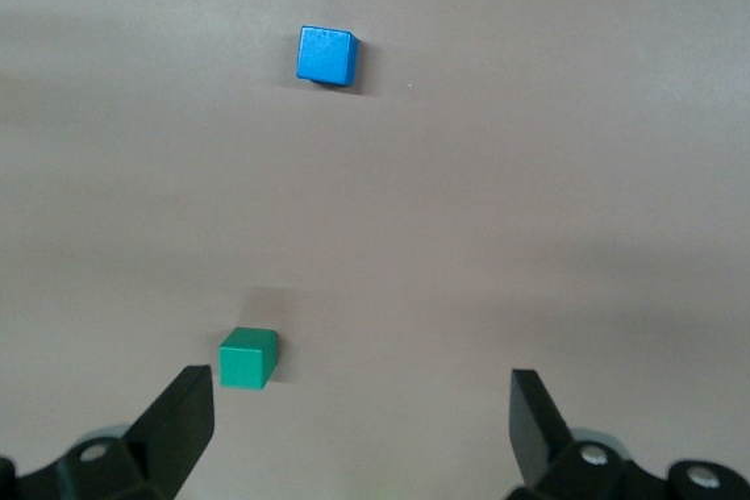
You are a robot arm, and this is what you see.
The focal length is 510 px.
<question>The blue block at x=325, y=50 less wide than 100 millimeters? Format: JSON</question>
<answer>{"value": true}</answer>
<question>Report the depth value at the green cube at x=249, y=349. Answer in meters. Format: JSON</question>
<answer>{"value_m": 0.553}</answer>
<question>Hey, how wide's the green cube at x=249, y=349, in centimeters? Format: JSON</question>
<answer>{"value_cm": 6.1}</answer>
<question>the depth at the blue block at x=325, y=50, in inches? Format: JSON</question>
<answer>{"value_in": 19.2}</answer>
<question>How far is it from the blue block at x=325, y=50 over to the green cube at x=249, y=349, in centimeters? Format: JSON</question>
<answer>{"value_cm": 32.7}</answer>
